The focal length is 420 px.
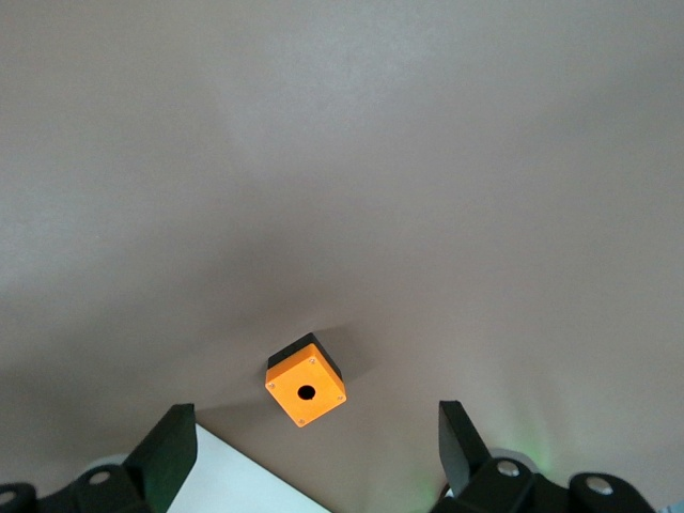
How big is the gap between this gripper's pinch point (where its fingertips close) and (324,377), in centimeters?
34.6

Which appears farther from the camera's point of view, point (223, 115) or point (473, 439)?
point (223, 115)

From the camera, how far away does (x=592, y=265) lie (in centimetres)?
56.7

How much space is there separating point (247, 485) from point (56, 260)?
0.369m

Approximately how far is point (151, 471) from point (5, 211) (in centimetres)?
49.1

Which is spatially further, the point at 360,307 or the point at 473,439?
the point at 360,307

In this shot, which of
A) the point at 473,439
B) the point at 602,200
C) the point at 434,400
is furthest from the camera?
the point at 434,400

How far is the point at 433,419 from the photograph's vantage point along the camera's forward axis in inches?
24.08

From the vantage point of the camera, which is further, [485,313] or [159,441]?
[485,313]

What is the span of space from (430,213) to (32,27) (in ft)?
1.542

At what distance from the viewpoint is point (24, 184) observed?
45.7 cm

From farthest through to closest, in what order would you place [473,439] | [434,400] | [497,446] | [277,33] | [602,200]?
[497,446] > [434,400] > [602,200] > [277,33] > [473,439]

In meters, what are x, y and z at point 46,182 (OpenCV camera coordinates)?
(-0.334, -0.085, 0.459)

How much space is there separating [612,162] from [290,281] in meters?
0.440

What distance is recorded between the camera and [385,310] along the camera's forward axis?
21.69 inches

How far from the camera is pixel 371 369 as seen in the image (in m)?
0.574

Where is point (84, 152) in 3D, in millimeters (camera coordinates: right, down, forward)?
(-288, -117, 454)

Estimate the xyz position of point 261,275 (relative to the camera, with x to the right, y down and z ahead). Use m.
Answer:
(-0.104, 0.021, 0.517)

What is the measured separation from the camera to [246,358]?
1.795ft

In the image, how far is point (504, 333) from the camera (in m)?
0.583

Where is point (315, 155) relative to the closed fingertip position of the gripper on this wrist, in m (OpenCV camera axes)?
(-0.023, -0.180, 0.319)

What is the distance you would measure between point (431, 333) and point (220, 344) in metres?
0.282

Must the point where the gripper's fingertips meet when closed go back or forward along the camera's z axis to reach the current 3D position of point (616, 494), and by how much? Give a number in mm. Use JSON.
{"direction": "back", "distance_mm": 68}

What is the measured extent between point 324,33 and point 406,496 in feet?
2.181

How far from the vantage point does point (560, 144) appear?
512 millimetres

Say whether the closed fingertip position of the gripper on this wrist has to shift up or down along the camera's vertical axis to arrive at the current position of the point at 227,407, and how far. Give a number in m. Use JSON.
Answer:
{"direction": "down", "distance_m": 0.146}

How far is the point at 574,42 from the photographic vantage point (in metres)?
0.478
